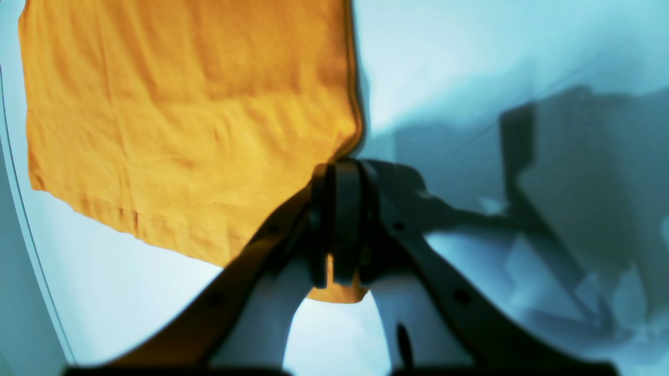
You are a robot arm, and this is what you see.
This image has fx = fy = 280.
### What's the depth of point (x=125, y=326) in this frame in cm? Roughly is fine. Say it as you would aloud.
Twenty-eight centimetres.

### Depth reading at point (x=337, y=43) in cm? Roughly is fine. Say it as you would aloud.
Eleven centimetres.

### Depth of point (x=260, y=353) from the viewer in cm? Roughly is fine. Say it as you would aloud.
Seven centimetres.

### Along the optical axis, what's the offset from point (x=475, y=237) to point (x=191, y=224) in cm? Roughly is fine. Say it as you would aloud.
Six centimetres.

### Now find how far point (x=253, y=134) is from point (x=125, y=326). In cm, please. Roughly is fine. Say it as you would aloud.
Twenty-seven centimetres.

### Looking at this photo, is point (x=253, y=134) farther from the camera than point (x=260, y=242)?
Yes.

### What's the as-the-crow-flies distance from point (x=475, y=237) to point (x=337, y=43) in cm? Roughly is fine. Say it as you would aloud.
Ten centimetres.

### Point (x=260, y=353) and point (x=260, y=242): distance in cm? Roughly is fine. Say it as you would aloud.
Three centimetres.

